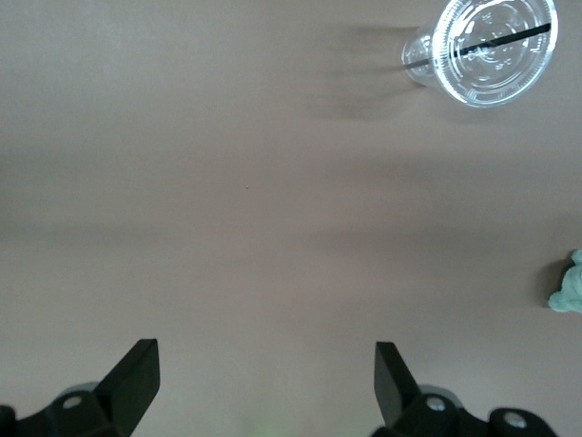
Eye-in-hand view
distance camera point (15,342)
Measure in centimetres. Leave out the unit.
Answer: 53.4
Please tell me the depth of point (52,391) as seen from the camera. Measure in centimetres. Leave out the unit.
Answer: 56.6
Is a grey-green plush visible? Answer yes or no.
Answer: Yes
